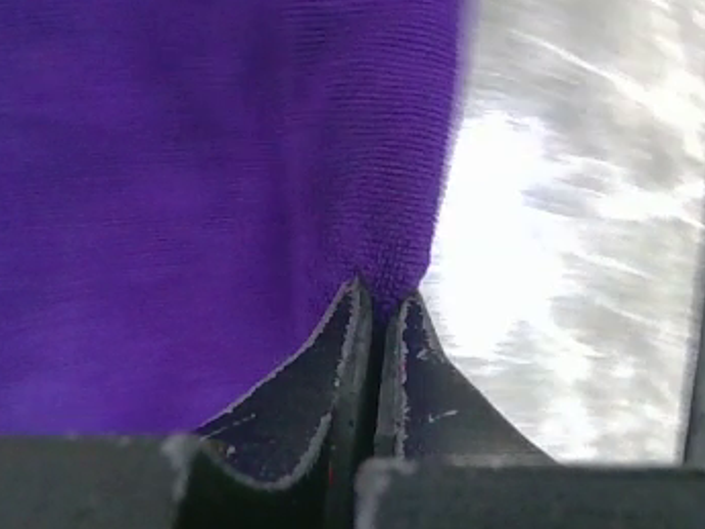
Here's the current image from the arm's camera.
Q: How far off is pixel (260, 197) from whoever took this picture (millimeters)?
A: ~203mm.
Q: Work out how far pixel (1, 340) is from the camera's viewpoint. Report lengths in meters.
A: ~0.209m.
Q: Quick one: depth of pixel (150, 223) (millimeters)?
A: ~205mm.
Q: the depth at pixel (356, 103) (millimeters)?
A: ~171mm.
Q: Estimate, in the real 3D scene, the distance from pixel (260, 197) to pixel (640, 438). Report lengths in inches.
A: ~5.3in.
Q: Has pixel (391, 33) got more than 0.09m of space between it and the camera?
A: Yes.
